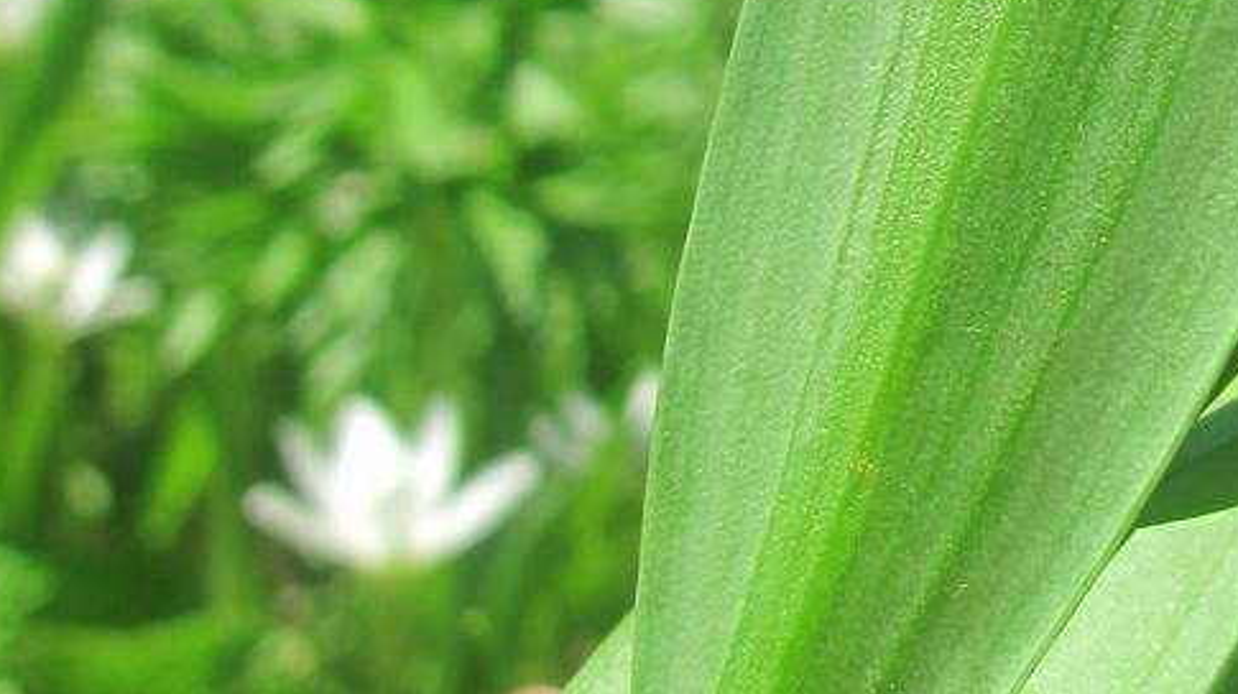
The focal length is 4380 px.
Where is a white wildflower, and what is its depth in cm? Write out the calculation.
Position in the image: (386, 491)
Edge pixels: (246, 498), (539, 478)
Size in pixels = √((539 - 246)² + (498 - 478)²) = 294 px
Real size ≈ 3.2 cm
Depth = focal length × real size / size in pixels = 4380 × 3.2 / 294 = 47.7 cm
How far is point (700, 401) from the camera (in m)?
0.268
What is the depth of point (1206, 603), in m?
0.300
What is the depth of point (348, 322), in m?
0.568
